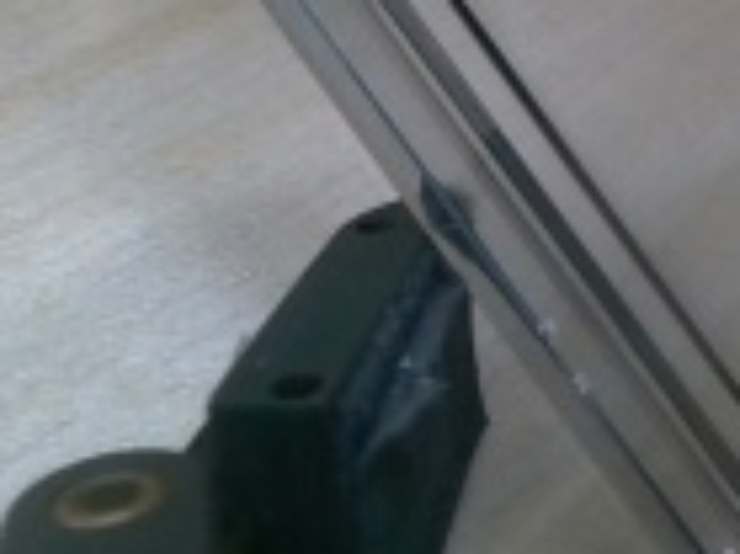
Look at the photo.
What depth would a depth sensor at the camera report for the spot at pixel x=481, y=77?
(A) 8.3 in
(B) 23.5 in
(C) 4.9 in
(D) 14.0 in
C
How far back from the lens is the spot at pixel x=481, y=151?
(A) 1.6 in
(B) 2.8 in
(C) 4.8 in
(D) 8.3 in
C
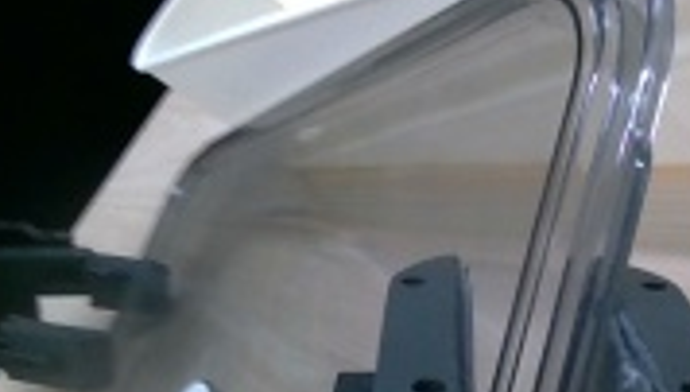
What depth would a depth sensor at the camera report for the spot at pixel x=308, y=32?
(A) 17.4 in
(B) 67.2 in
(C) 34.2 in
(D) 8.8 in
D
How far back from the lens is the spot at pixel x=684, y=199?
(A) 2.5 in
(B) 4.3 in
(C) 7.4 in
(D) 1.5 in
C
